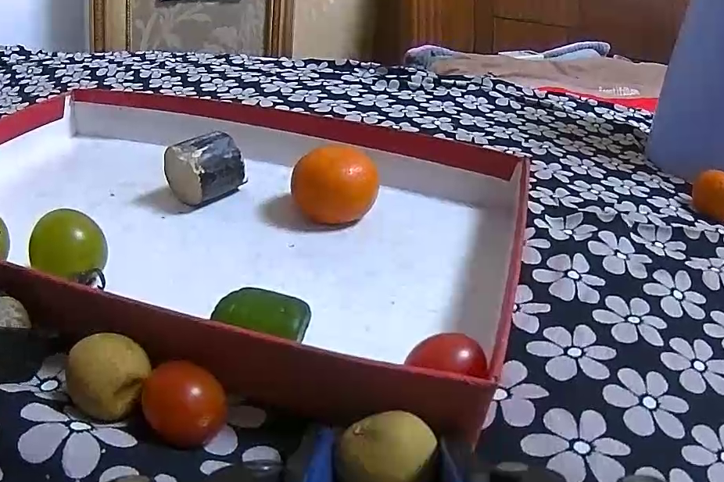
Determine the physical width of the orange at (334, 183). Roughly 43 mm.
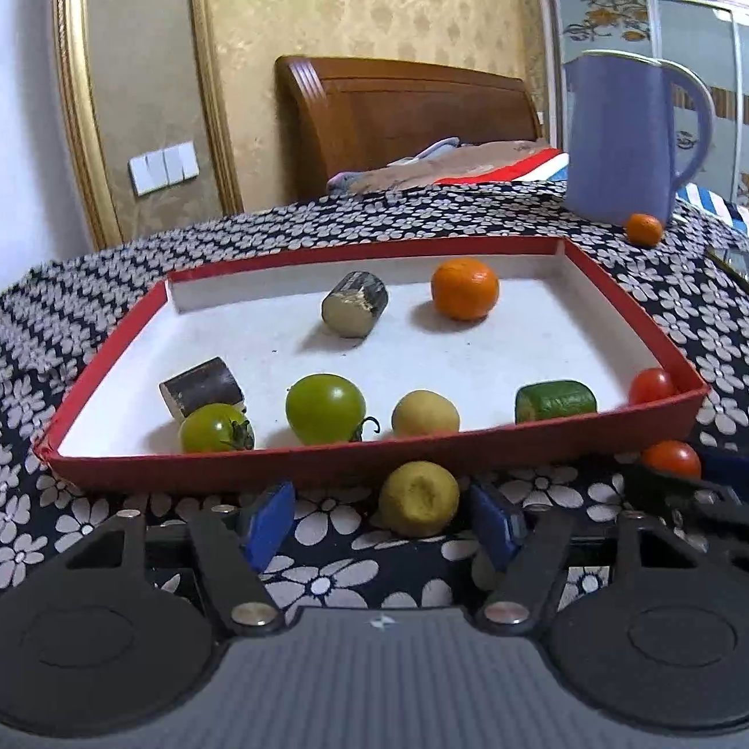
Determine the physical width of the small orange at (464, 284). Roughly 43 mm.
